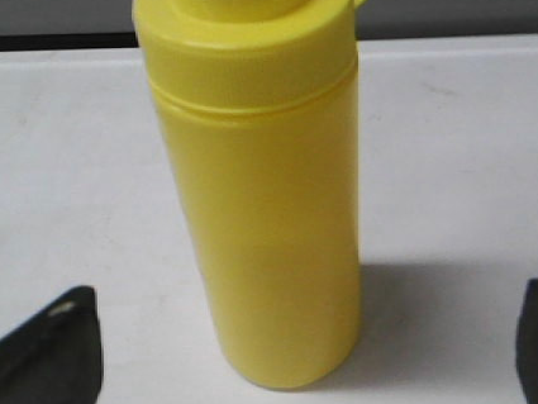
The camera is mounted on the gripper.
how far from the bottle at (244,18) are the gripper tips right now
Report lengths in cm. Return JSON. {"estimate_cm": 8.8}
